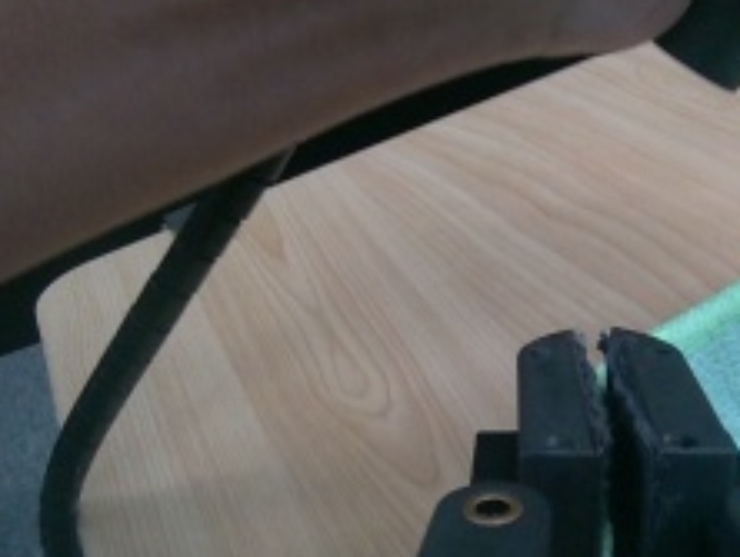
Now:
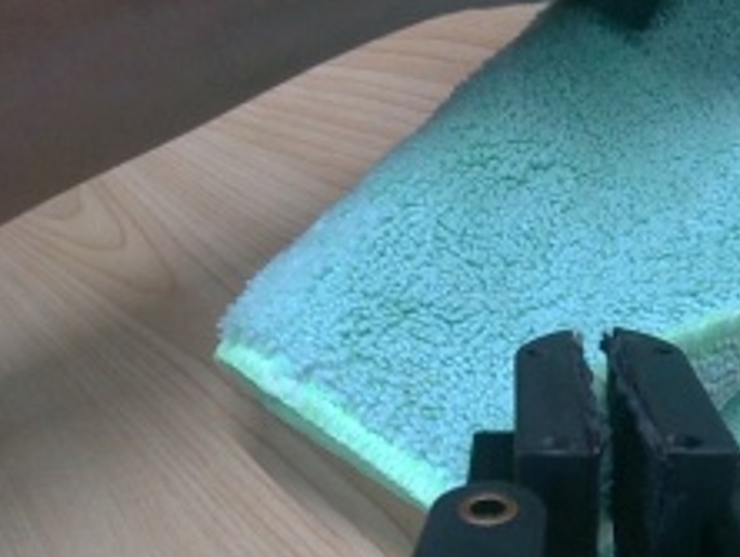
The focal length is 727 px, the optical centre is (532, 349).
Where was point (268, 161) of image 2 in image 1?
hidden
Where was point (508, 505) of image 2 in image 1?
on the gripper
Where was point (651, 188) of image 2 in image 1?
out of view
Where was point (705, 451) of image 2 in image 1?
on the gripper
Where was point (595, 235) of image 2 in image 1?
out of view
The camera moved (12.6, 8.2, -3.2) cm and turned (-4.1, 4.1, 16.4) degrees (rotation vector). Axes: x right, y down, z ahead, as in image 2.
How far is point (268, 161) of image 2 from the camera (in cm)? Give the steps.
In image 1: hidden, so can't triangulate
Depth: about 24.2 cm
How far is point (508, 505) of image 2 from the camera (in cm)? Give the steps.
In image 1: it moves with the camera, so can't triangulate
Depth: about 6.8 cm
